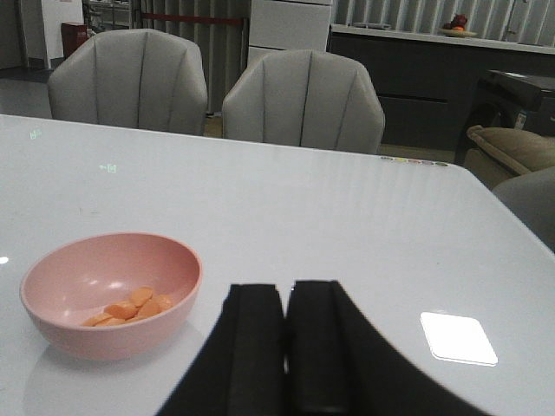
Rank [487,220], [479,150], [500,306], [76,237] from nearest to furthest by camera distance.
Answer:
[500,306] < [76,237] < [487,220] < [479,150]

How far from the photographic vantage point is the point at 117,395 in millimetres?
310

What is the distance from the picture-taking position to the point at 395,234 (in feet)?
1.888

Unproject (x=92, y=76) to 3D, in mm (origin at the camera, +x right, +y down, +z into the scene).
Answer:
(-539, -357, 1269)

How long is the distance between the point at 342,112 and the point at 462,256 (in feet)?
2.494

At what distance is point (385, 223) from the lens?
0.603 metres

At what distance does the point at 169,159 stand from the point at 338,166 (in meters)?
0.310

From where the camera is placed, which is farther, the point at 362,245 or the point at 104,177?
the point at 104,177

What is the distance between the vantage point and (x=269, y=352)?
8.9 centimetres

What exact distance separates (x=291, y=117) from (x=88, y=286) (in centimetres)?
96.7

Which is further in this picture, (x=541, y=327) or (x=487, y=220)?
(x=487, y=220)

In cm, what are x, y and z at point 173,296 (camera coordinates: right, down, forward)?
(-9.3, 9.0, 39.1)

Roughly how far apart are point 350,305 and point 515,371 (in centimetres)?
34.6

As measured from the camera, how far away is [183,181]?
26.60 inches

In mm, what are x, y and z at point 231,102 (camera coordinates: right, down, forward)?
(-123, -265, 1187)

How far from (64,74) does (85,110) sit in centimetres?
11.0

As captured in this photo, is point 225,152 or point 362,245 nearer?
point 362,245

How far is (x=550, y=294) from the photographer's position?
48.1 cm

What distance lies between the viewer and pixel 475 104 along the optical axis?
1.843m

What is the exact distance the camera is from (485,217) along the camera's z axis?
65.0 cm

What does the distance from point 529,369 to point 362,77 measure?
0.965 metres

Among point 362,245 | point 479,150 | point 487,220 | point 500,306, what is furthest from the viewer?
point 479,150

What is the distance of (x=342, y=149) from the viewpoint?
123.1 cm
